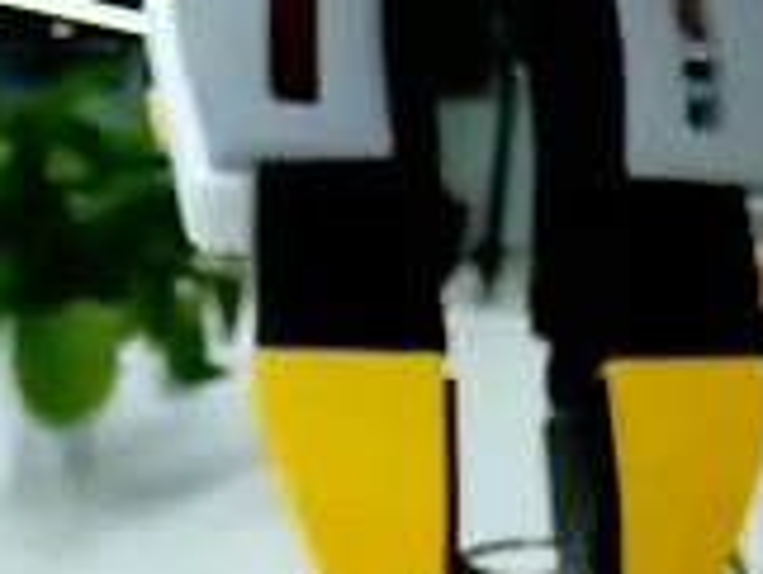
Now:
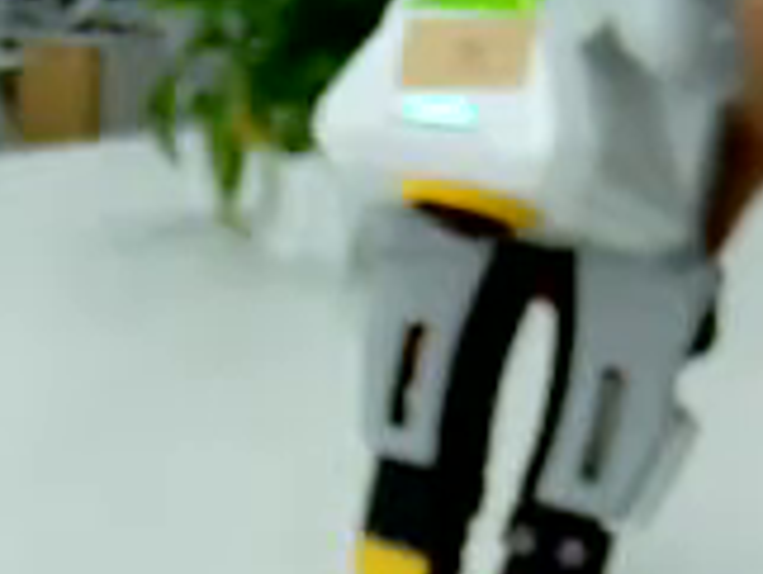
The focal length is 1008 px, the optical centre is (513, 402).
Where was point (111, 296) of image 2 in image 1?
out of view
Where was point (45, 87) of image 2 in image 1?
out of view
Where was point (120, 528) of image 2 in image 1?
out of view
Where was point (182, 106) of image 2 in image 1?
out of view
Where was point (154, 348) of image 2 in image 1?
out of view
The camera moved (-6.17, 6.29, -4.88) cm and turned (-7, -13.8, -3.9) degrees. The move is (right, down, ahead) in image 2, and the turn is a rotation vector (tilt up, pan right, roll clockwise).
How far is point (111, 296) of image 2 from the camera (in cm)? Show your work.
In image 1: out of view, so can't triangulate
Depth by eye ≈ 63.8 cm
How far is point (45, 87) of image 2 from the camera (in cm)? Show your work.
In image 1: out of view, so can't triangulate
Depth by eye ≈ 399.7 cm
